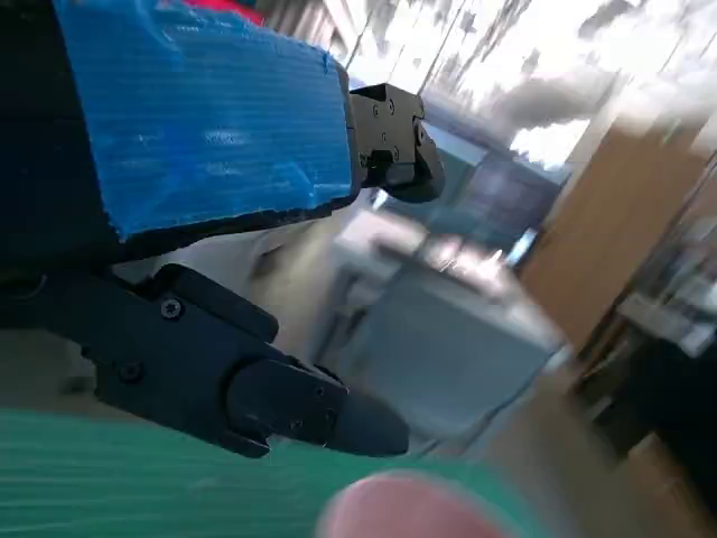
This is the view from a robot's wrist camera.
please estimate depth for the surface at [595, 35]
Its depth is about 3.737 meters.
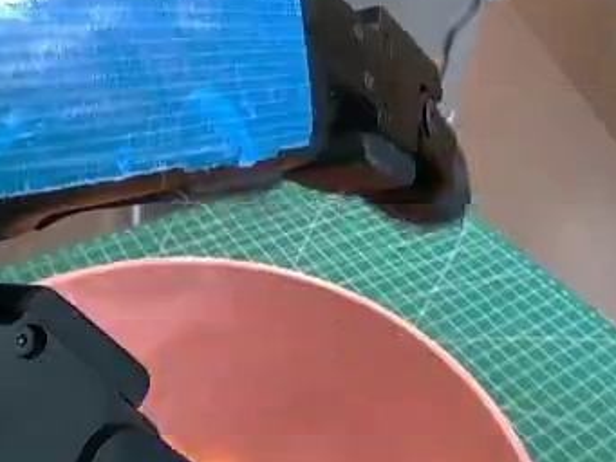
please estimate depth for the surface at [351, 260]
Its depth is about 0.420 meters.
